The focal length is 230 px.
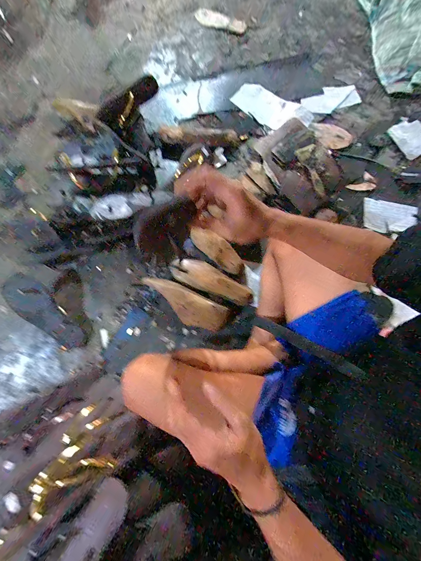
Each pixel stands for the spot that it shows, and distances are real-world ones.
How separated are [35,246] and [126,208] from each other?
294mm

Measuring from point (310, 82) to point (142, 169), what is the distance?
0.71 meters

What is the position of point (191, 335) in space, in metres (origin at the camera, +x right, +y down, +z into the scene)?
(-0.050, 0.149, 0.614)

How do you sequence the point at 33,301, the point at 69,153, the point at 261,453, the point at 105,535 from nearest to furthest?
the point at 261,453 → the point at 105,535 → the point at 33,301 → the point at 69,153

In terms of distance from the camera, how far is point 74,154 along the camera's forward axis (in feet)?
2.30

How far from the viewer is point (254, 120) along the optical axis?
80.2 cm

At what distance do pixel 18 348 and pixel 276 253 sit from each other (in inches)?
29.01

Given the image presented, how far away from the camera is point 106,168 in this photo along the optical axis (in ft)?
2.16

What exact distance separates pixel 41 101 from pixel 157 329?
0.99 m

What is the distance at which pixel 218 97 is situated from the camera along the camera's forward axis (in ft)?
2.67

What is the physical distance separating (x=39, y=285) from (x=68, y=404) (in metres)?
0.32

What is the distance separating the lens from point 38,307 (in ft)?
2.05

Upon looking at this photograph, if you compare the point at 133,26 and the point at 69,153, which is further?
the point at 133,26

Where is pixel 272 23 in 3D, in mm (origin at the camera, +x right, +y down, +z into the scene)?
(248, -1025, 906)

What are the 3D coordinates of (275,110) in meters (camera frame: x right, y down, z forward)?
(0.228, -0.596, 0.797)

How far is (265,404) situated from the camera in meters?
0.42

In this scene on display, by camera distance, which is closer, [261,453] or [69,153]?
[261,453]

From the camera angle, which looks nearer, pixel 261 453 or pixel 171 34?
pixel 261 453

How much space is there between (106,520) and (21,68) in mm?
1442

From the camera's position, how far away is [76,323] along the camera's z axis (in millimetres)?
645

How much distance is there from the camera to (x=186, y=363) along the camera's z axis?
0.45 meters

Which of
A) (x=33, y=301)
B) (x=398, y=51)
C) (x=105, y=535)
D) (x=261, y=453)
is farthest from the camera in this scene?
(x=398, y=51)

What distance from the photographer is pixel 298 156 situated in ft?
2.08
